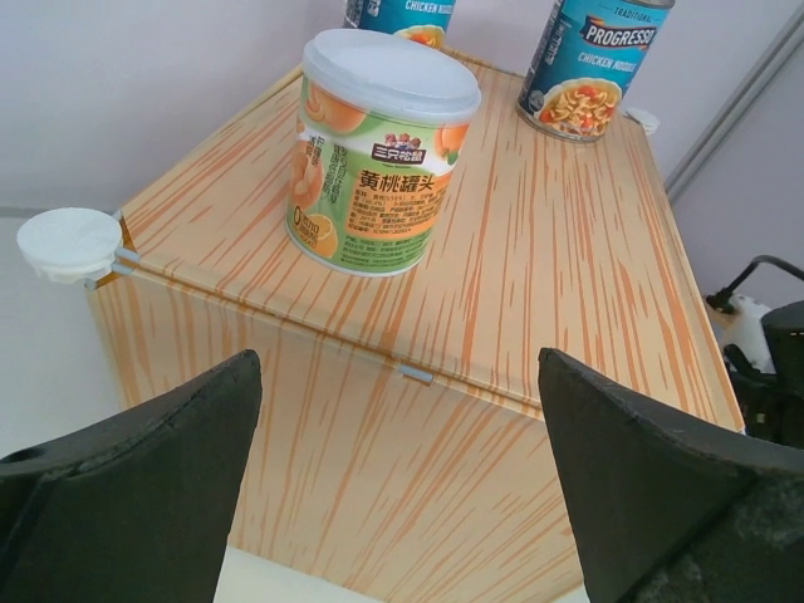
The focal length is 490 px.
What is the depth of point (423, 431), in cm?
23.1
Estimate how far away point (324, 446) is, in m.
0.261
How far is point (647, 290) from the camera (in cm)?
28.1
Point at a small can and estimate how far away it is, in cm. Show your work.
Pixel: (596, 43)
Edges: (544, 31), (632, 78)
Size in pixels = sqrt((632 - 544)**2 + (78 - 31)**2) = 100 px
Physical size ~ 7.9 cm
Depth = focal length * physical size / size in pixels = 490 * 7.9 / 100 = 38.7 cm
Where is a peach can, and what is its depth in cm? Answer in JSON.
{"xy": [390, 106], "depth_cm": 18.3}
